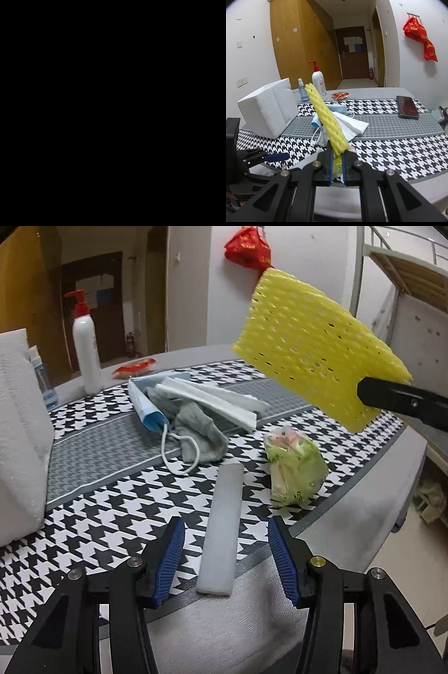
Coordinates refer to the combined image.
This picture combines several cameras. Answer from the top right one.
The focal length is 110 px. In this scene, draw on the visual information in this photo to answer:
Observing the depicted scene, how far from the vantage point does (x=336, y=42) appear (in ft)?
10.623

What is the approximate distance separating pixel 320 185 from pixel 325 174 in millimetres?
10

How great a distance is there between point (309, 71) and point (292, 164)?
1503 millimetres

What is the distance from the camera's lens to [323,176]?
6.5 centimetres

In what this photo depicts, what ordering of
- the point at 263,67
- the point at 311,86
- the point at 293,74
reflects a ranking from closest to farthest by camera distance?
the point at 311,86 → the point at 263,67 → the point at 293,74

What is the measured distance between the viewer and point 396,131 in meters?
0.255

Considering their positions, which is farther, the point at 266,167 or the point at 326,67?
the point at 326,67

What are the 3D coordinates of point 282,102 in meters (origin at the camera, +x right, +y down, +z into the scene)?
(-0.193, -0.031, 0.333)

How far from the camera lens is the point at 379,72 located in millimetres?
2567

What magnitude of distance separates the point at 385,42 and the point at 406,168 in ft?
6.475

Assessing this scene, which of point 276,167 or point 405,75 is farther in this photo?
point 405,75

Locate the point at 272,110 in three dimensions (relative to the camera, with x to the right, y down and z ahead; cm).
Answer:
(-20.5, -0.2, 28.6)

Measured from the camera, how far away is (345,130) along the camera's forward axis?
27.0cm

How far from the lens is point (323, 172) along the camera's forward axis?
0.069 m

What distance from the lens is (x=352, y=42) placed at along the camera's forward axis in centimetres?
316.4

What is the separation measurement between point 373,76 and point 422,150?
3695 millimetres

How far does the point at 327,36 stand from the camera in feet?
7.290

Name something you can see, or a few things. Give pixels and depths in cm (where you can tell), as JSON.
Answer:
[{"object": "phone", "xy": [407, 106], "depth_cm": 33.1}, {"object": "small blue spray bottle", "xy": [302, 92], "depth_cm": 52.3}, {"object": "yellow foam net sleeve", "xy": [326, 119]}, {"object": "red snack packet", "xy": [340, 95], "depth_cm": 48.1}, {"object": "houndstooth cloth", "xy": [396, 141], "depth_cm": 22.5}]
